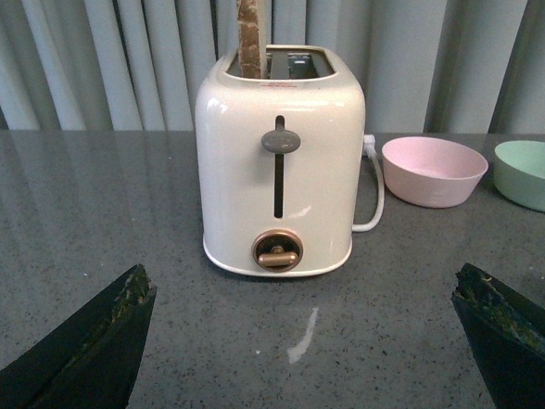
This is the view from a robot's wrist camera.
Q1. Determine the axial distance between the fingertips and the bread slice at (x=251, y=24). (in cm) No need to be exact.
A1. roughly 26cm

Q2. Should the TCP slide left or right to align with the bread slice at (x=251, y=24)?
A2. left

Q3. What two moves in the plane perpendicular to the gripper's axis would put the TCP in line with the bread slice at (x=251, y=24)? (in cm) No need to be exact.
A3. left 2cm; up 4cm

